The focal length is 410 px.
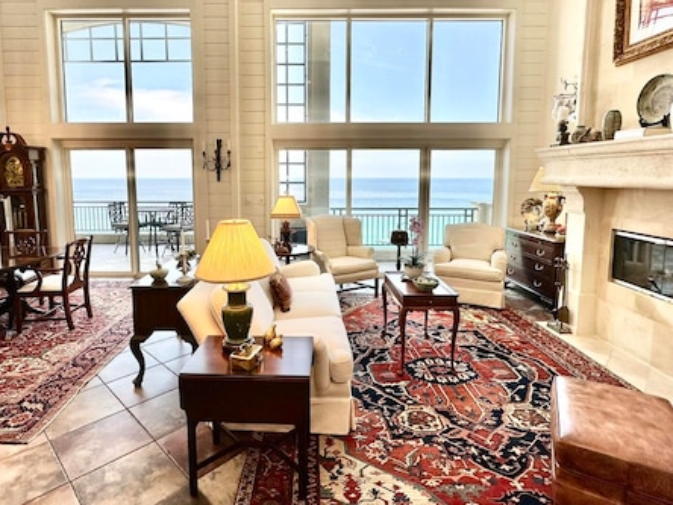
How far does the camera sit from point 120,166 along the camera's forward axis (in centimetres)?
552

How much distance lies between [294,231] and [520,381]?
3.56 m

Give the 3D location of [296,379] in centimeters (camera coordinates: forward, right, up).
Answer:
(192, -19, -57)

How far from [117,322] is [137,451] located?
2.17 m

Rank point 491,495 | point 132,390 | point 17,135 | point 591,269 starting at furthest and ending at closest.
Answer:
point 17,135
point 591,269
point 132,390
point 491,495

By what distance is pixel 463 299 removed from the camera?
4715 mm

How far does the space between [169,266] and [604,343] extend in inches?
155

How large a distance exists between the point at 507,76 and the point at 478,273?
296cm

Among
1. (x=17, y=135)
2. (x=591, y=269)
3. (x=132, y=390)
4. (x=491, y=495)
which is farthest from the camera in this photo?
(x=17, y=135)

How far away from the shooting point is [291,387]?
75.9 inches

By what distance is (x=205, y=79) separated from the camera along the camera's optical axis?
5.06 metres

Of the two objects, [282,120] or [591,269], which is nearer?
[591,269]

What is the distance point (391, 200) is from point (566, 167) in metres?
2.58

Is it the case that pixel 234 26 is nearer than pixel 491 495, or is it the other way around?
pixel 491 495

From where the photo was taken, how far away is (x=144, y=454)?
2.26 meters

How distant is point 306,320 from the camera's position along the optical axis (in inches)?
113

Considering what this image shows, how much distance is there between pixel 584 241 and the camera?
13.0 feet

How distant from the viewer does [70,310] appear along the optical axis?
4.07m

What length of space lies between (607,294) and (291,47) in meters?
4.76

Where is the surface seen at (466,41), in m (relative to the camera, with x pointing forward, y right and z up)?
(5.54, 1.79, 2.97)

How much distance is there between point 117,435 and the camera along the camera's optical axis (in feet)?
7.87

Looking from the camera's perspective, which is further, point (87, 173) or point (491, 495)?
point (87, 173)

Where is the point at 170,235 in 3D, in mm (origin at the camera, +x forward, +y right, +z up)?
(6671, -2824, 309)
